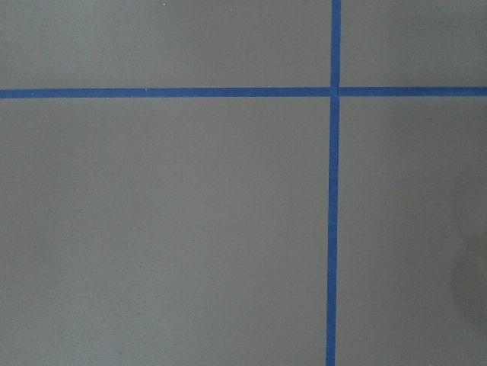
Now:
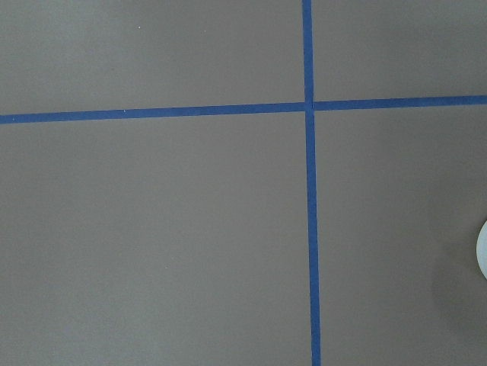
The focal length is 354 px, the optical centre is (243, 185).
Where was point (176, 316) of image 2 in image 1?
[189, 300]
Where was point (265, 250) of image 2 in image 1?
[284, 236]
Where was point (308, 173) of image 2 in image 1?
[330, 160]
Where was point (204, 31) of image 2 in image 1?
[230, 11]
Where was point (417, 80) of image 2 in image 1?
[446, 69]
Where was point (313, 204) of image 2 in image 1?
[334, 192]
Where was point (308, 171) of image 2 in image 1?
[330, 158]
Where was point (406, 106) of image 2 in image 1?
[434, 95]
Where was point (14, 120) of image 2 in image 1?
[32, 94]
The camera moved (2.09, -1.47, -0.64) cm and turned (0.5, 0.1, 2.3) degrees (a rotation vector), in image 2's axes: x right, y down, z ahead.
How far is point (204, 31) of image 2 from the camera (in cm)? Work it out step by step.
In image 1: (230, 11)
Lens distortion: small
Corrected for the turn = (230, 11) rotated by (-0.5, -0.1, -2.3) degrees = (223, 15)
Disparity in x = 223 - 204 = 19 px
Pixels from centre = 223 - 243 = -20 px
Depth = (focal length · move right - pixels from centre · move ahead) / disparity = (354 · 2.09 - (-20) · (-0.64)) / 19 = (739.86 - 12.8) / 19 = 727.06 / 19 = 38.3 cm
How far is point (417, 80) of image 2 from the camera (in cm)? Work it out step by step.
In image 1: (446, 69)
Lens distortion: small
Corrected for the turn = (446, 69) rotated by (-0.5, -0.1, -2.3) degrees = (440, 65)
Disparity in x = 440 - 417 = 23 px
Pixels from centre = 440 - 243 = 197 px
Depth = (focal length · move right - pixels from centre · move ahead) / disparity = (354 · 2.09 - 197 · (-0.64)) / 23 = (739.86 - (-126.08)) / 23 = 865.94 / 23 = 37.6 cm
